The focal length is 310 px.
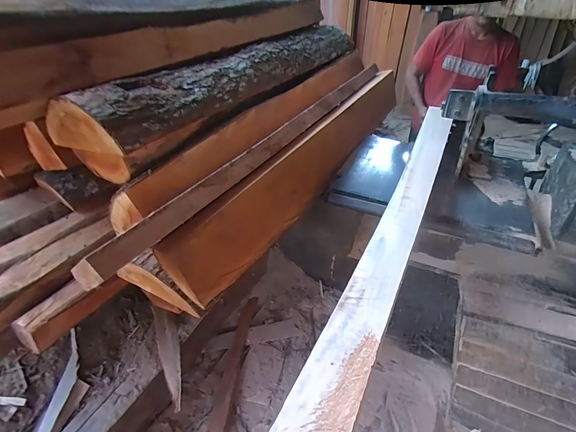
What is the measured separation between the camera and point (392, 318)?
5.114 feet

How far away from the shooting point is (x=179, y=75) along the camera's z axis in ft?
3.588

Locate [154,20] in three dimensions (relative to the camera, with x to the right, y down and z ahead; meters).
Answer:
(-0.480, -0.706, 1.123)

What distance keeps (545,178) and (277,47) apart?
1404 mm

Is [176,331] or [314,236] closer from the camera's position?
[176,331]

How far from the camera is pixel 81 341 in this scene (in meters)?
1.189

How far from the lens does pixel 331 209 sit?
5.120 ft

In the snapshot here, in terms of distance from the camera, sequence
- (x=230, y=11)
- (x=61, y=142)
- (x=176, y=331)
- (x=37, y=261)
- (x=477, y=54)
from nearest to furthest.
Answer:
1. (x=61, y=142)
2. (x=37, y=261)
3. (x=176, y=331)
4. (x=230, y=11)
5. (x=477, y=54)

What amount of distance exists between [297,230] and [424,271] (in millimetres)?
651

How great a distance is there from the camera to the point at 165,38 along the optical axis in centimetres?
109.2

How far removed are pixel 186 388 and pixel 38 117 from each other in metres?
1.148

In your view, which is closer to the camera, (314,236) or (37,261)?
(37,261)

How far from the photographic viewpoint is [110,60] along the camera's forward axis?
0.944 metres

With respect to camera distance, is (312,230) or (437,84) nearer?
(312,230)

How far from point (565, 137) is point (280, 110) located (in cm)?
134.9

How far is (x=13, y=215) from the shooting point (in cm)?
117.4

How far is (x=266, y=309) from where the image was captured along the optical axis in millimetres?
1654

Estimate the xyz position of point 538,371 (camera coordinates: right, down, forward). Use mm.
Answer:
(907, 561, 1129)

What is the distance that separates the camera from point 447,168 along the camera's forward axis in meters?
1.368

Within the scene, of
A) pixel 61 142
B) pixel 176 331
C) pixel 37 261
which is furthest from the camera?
pixel 176 331

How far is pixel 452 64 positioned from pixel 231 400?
1.995 m

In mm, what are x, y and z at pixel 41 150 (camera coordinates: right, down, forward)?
(-825, -220, 1043)

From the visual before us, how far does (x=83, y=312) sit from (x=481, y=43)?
2156mm
